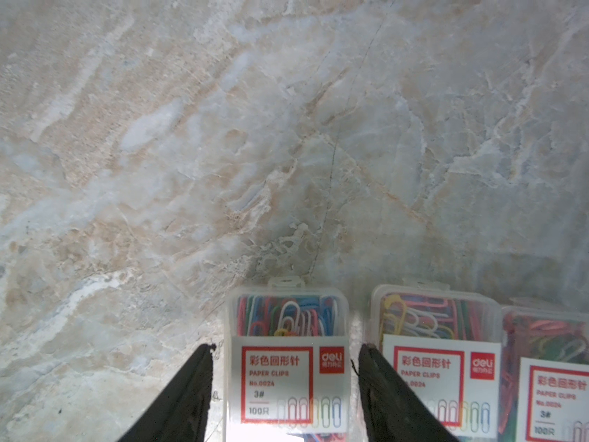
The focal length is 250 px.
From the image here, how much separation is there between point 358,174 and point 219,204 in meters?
0.073

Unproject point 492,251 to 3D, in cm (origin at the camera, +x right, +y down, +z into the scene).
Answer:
(10.2, 1.5, 13.5)

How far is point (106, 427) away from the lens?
118 mm

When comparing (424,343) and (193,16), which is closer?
(424,343)

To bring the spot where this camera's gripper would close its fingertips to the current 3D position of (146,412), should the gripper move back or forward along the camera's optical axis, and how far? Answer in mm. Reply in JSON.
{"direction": "back", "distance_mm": 31}

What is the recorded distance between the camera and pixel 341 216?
12.9 cm

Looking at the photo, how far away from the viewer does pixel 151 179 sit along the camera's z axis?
0.123 metres

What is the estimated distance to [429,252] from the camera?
132mm

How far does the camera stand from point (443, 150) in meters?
0.134

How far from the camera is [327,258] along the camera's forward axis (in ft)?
0.421

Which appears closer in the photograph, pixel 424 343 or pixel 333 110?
pixel 424 343

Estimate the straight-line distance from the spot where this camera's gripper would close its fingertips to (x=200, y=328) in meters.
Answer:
0.051

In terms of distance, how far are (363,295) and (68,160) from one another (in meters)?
0.164

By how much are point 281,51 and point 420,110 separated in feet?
0.258

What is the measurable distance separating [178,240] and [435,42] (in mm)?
166

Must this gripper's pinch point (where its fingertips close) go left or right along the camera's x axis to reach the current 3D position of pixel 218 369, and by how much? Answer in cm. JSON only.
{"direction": "left", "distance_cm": 3.3}

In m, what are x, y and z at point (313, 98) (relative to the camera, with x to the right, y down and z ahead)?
(0.010, -0.060, 0.130)

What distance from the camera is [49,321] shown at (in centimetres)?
11.7

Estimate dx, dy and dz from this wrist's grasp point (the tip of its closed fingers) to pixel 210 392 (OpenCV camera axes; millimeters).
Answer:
(-28, 13, 0)

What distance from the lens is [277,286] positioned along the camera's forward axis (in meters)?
0.126

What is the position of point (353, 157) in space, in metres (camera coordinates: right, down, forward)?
(0.030, -0.031, 0.131)

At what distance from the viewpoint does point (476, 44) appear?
138 mm

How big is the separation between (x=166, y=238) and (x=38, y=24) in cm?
12.4

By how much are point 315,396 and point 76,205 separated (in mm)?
139
